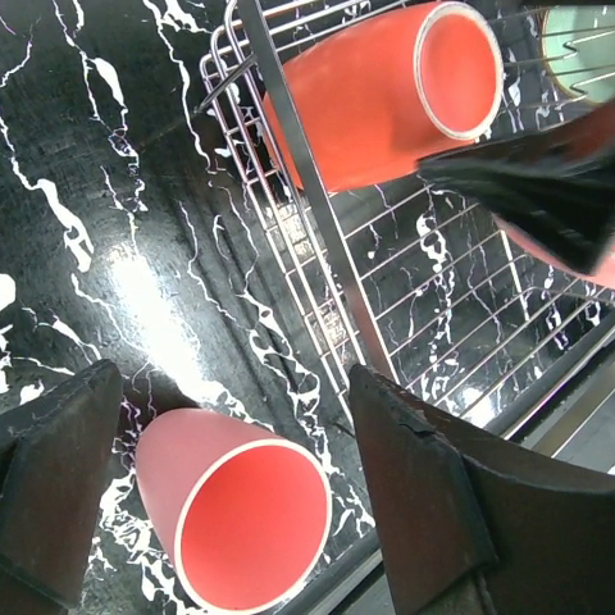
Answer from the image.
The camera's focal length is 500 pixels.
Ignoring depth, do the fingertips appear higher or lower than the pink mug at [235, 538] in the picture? The fingertips are higher in the picture.
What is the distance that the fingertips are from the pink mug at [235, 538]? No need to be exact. My estimate: 0.15 m.
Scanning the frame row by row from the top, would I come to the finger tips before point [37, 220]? No.
